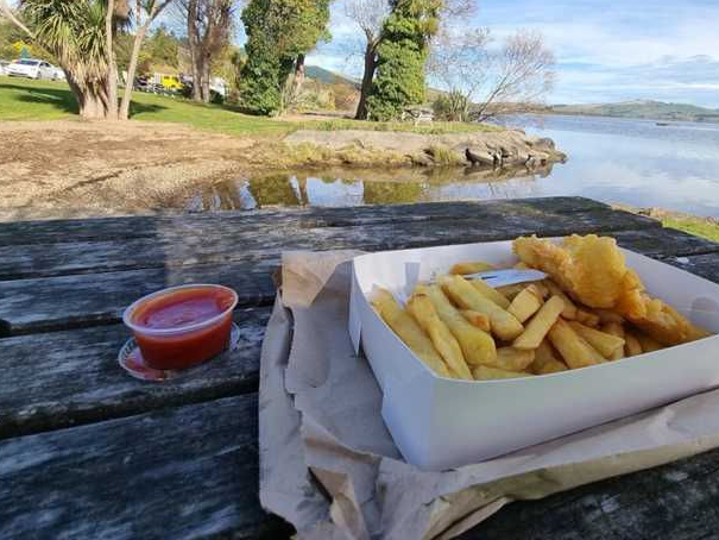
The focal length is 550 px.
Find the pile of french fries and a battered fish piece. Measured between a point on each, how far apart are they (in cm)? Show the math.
Pile of french fries: pixel (505, 328), depth ≈ 28.6 cm
Battered fish piece: pixel (605, 282), depth ≈ 30.8 cm
Gap in the image plane ≈ 6.3 cm
Depth gap = 30.8 - 28.6 = 2.2 cm
Distance = sqrt(gap in the image plane^2 + depth gap^2) = sqrt(6.3^2 + 2.2^2) = 6.7 cm
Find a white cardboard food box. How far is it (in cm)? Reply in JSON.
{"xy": [548, 397], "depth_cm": 24.6}
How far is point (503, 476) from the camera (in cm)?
22.5
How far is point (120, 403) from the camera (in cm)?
29.3
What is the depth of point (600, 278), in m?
0.31
